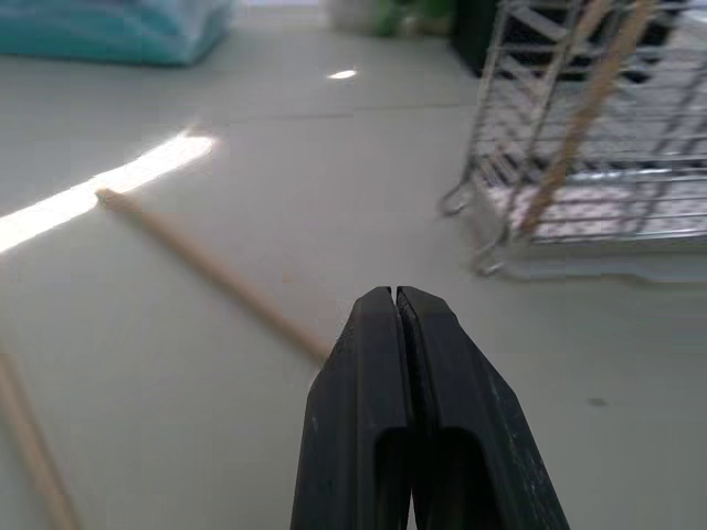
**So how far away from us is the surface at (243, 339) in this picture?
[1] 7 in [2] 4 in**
[1]

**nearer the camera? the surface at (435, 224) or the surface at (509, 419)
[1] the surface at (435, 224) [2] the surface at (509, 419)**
[2]

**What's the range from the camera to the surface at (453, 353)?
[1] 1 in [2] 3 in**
[2]

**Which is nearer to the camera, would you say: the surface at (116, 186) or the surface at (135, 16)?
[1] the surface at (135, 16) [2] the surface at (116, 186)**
[2]

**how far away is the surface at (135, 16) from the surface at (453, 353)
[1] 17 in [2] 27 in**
[1]

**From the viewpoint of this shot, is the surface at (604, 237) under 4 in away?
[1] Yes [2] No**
[2]

